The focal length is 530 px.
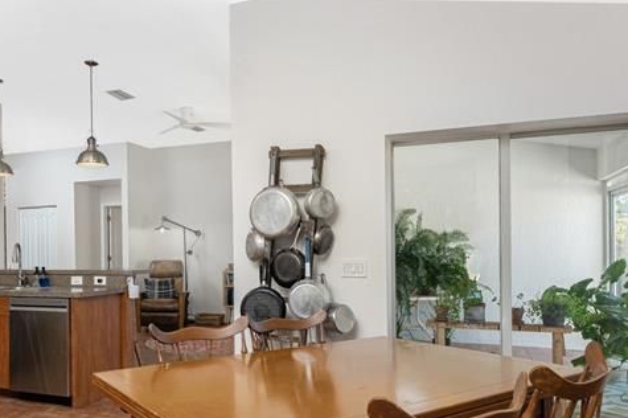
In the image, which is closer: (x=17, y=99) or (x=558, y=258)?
(x=558, y=258)

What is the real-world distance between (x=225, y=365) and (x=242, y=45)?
2420 millimetres

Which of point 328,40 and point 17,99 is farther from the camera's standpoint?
point 17,99

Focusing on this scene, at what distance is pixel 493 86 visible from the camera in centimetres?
343

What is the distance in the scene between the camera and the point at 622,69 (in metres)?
3.32

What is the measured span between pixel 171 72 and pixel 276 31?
1.93 metres

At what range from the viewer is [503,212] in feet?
12.0

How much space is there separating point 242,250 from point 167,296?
13.4ft

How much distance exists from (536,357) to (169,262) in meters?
5.38

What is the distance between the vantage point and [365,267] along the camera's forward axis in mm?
3501

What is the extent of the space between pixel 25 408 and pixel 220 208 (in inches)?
195

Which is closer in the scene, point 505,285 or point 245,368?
point 245,368

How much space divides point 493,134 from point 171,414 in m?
2.89

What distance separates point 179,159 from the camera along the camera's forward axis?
869cm

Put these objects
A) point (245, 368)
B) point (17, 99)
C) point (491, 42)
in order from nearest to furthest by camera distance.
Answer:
point (245, 368) < point (491, 42) < point (17, 99)

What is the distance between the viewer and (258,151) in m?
3.63

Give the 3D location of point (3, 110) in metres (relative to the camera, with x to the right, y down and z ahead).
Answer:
(-3.91, -1.24, 6.15)

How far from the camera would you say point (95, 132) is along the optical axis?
7456 millimetres

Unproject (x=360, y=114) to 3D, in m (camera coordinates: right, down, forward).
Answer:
(0.25, -0.60, 3.57)

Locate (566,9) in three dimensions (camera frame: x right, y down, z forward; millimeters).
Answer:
(1362, -1097, 3363)

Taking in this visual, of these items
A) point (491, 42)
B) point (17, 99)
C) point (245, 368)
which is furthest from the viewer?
point (17, 99)

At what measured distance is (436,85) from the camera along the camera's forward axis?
11.5 feet

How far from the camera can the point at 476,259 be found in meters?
3.72
